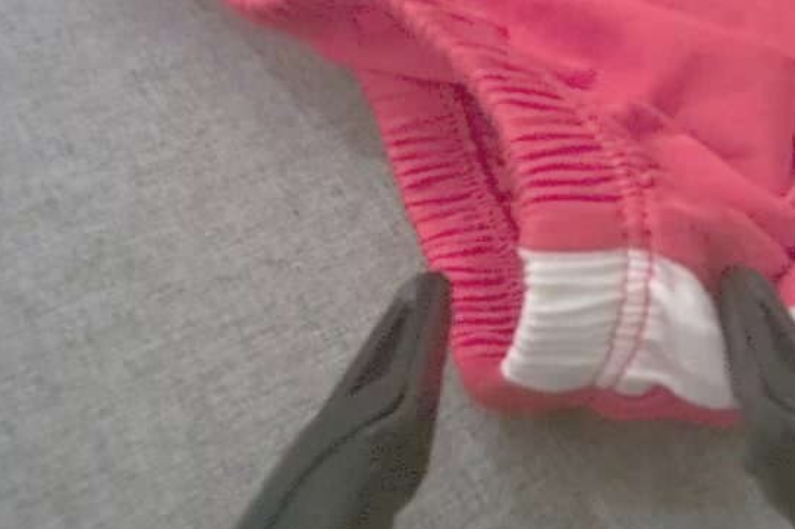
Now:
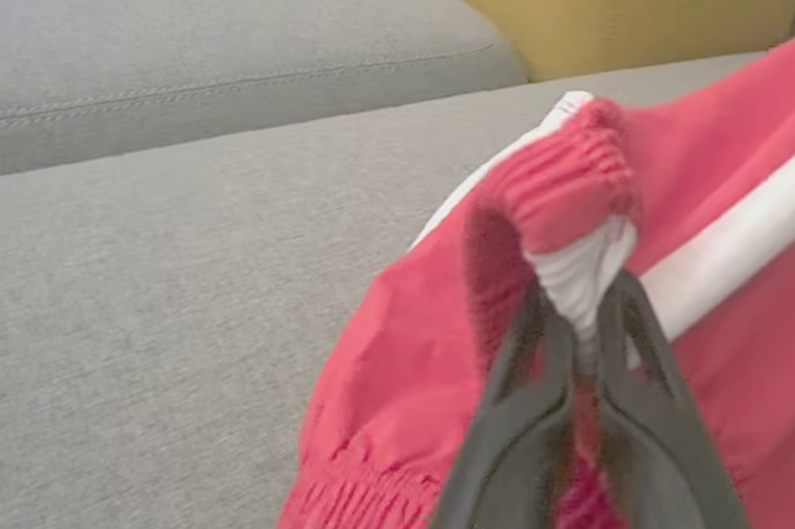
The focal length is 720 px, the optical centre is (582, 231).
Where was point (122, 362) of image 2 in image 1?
out of view
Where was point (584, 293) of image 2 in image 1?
moved
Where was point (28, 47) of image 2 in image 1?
out of view
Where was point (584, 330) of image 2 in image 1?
moved
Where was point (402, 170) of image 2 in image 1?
out of view
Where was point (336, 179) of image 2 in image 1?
out of view
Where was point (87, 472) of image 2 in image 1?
out of view
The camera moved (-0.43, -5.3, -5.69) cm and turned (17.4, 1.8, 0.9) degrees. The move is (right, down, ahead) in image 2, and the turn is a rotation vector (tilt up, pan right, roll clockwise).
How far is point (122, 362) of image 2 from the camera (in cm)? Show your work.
In image 1: out of view, so can't triangulate
Depth ~ 22.8 cm
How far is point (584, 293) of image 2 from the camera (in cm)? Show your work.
In image 1: it moved, so can't triangulate
Depth ~ 9.1 cm
